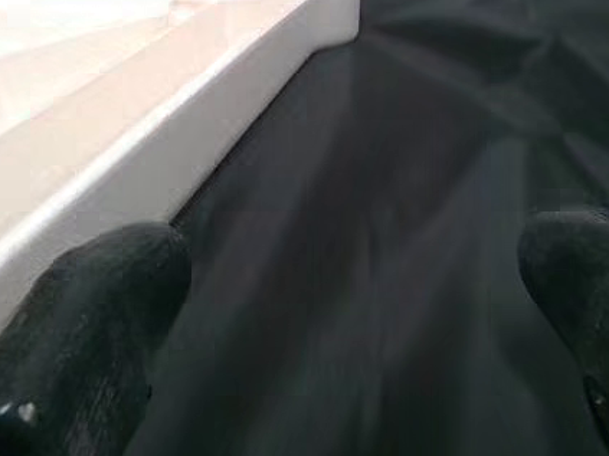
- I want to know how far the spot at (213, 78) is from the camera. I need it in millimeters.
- about 205 mm
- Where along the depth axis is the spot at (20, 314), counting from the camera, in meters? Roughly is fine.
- about 0.07 m
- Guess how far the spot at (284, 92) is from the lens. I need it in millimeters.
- about 281 mm
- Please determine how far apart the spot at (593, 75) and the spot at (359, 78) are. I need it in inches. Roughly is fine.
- about 4 in
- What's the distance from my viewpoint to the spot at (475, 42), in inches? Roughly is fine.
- about 12 in
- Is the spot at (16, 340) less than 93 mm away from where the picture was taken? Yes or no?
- yes
